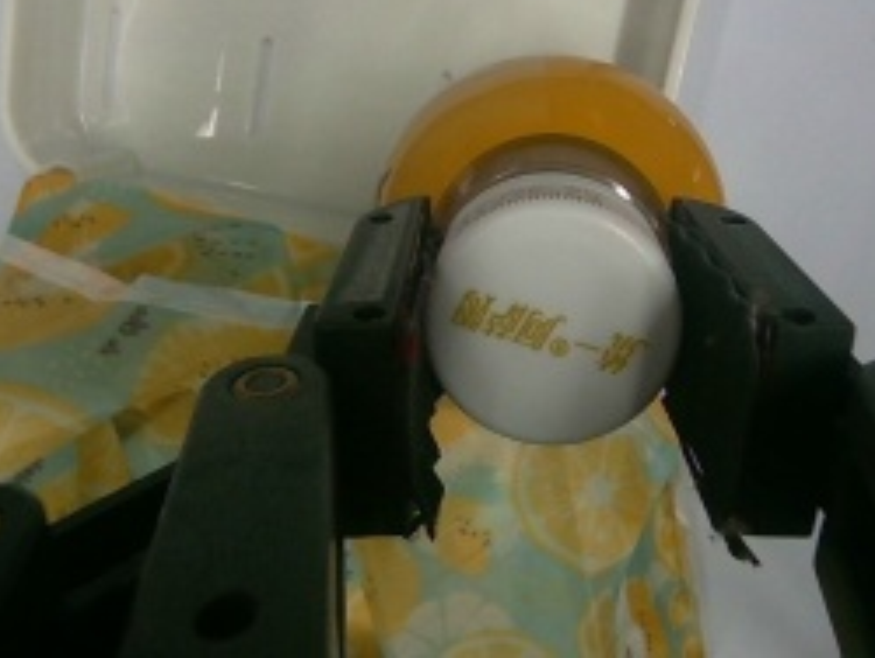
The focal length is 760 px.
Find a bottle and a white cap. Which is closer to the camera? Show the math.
Bottle: at (547, 155), depth ≈ 11.3 cm
White cap: at (554, 302), depth ≈ 9.0 cm
Depths: 9.0 < 11.3
Answer: white cap
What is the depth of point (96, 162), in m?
0.257
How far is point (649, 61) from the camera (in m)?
0.257
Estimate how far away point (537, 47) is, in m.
0.259
